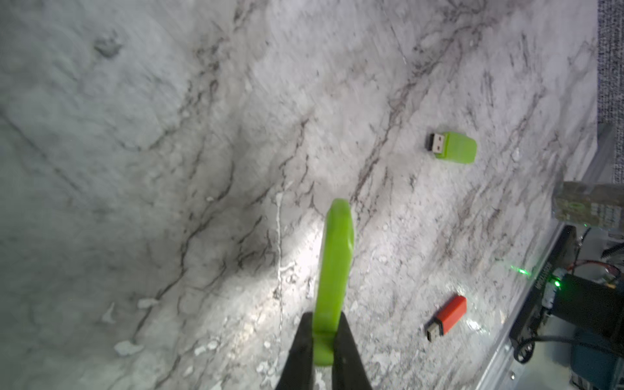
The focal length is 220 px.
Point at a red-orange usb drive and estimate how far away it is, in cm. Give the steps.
Location: (445, 320)
Opposite edges: (427, 338), (466, 298)
Size in the image = √((466 - 427)² + (338 - 298)²) = 56 px
Real size ≈ 5.2 cm
Depth = focal length × real size / size in the image = 220 × 5.2 / 56 = 20.4 cm
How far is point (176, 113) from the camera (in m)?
0.08
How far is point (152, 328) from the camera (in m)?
0.09
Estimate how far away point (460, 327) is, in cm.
21.9
